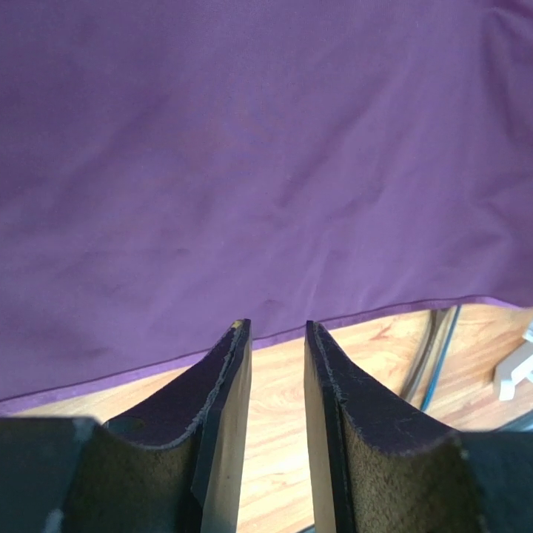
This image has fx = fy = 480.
The separation between the fingertips and the cloth @ (189, 165) measures 11.2 cm.
